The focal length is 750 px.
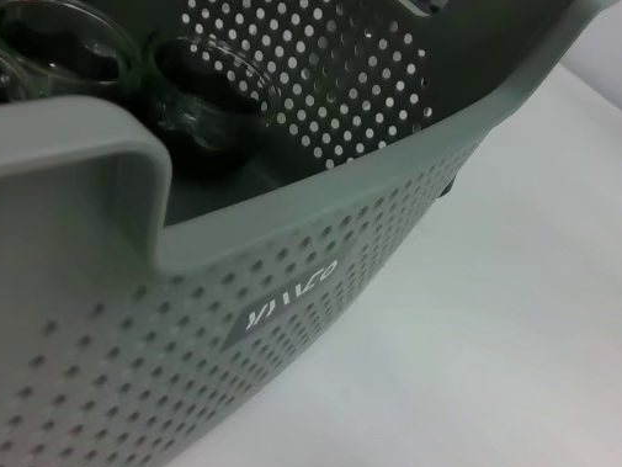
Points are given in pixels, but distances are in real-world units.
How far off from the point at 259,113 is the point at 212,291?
0.24 metres

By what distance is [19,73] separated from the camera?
327 mm

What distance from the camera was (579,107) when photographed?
2.614 feet

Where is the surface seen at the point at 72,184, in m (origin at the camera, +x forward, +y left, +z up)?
(0.103, 0.033, 0.007)

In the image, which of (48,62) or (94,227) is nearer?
(94,227)

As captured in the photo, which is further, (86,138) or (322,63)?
(322,63)

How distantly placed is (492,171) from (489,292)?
0.504 ft

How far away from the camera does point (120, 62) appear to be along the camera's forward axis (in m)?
0.39

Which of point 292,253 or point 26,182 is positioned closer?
point 26,182

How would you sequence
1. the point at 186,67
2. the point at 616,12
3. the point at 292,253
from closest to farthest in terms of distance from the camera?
the point at 292,253 → the point at 186,67 → the point at 616,12

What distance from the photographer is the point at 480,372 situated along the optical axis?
40.8 cm

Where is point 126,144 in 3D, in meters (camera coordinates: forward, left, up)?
(0.092, 0.023, 0.011)

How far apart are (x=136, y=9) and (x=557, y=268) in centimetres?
32.7

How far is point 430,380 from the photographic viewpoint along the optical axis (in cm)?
38.5

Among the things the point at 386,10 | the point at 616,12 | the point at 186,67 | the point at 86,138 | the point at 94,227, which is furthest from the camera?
the point at 616,12

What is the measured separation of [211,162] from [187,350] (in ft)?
0.72

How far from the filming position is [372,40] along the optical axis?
0.39 m

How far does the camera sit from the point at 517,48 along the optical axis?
33.9cm

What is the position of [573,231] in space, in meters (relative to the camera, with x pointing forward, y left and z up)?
(0.583, -0.201, 0.002)

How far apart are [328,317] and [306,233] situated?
5.14 inches

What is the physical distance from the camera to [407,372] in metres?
0.38

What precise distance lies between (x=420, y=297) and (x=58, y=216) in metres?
0.34

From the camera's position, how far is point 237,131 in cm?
39.1
